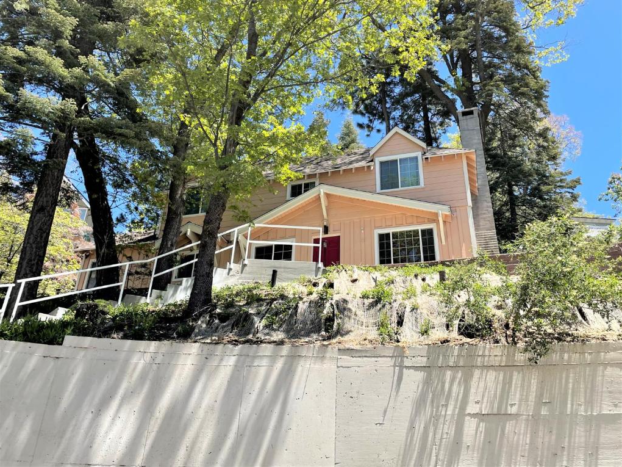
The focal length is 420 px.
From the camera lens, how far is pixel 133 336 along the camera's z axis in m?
6.86

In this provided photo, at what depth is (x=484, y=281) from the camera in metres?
6.70

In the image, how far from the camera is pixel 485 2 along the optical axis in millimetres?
22549

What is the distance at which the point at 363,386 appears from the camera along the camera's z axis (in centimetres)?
595

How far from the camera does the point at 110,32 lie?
39.1 feet

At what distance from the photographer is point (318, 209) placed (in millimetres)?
14953

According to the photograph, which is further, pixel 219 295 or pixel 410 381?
pixel 219 295

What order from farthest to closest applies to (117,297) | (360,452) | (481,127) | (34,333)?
1. (481,127)
2. (117,297)
3. (34,333)
4. (360,452)

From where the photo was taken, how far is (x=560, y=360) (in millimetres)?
5656

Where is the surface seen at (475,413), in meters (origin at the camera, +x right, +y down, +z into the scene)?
(2.20, 2.39, 5.53)

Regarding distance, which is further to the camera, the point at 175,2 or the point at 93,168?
the point at 93,168

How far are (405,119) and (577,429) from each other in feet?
80.2

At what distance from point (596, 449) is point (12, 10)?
1602cm

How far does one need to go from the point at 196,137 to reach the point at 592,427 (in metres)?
9.77

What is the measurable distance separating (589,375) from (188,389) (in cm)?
552

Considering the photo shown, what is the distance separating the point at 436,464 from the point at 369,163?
12.1 m

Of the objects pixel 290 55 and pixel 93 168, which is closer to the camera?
pixel 290 55

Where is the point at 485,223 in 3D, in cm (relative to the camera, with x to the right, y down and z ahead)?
(697, -42, 1663)

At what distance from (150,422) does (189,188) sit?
9.41 m

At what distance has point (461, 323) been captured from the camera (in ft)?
21.4

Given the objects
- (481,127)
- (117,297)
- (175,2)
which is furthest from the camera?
(481,127)

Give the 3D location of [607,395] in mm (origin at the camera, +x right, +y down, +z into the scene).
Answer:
(3851, 2106, 5389)

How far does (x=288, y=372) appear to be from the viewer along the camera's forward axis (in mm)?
6153
